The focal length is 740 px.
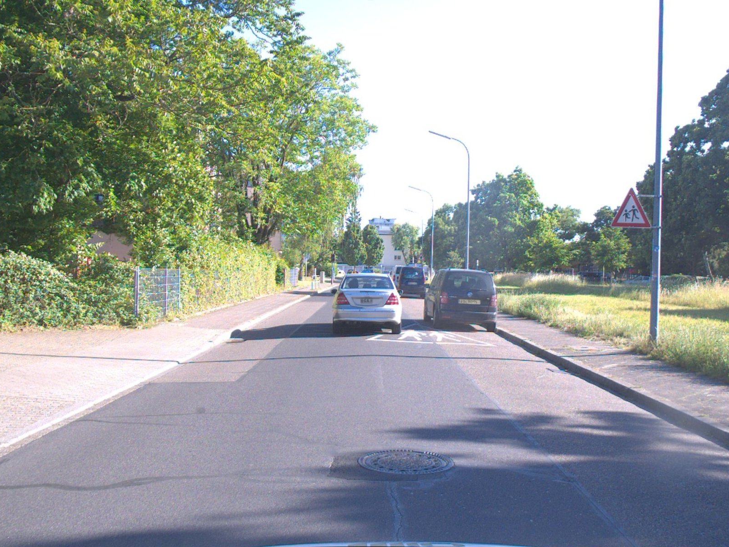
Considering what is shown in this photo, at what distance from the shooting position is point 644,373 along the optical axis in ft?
38.2

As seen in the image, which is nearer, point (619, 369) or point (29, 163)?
point (619, 369)

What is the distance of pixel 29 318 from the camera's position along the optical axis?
15.8 metres

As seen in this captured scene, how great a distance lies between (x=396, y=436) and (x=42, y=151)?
1134 centimetres

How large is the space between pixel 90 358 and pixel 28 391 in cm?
343

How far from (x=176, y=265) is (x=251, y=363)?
9.88 m

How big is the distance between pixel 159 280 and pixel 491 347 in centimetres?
976

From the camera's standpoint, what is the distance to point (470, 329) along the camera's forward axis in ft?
67.9

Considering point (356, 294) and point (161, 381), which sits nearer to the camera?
point (161, 381)

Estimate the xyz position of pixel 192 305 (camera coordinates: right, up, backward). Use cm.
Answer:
(-531, -92, -2265)

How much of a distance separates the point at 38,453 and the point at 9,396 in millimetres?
2821

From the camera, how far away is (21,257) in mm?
16398

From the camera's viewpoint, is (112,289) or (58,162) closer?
(58,162)

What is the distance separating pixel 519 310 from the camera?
82.0 ft

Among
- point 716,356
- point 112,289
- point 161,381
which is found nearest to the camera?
point 161,381

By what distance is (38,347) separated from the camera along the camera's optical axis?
13.7m

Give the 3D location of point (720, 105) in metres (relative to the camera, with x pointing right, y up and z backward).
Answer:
(23.97, 10.75, -49.43)

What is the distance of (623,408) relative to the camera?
9.08 meters

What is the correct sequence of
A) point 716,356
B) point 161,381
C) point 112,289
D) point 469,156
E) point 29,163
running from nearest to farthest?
point 161,381 → point 716,356 → point 29,163 → point 112,289 → point 469,156

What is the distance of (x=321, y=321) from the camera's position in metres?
22.3

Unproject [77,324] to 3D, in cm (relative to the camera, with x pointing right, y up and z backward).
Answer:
(-640, -108, -1645)

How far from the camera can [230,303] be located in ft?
94.6

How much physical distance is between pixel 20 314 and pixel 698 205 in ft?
147
